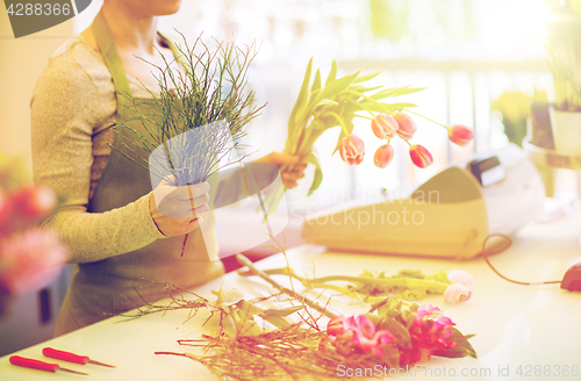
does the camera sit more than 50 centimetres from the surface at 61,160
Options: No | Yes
Yes
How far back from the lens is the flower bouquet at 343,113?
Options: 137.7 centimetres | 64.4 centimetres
137.7 centimetres
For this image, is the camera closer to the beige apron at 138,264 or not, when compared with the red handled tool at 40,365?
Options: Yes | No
No
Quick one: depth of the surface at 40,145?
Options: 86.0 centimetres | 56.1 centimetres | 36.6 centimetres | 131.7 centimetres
131.7 centimetres
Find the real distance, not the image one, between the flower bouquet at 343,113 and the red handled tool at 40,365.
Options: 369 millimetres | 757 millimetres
757 millimetres
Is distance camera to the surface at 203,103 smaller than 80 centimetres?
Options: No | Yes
No
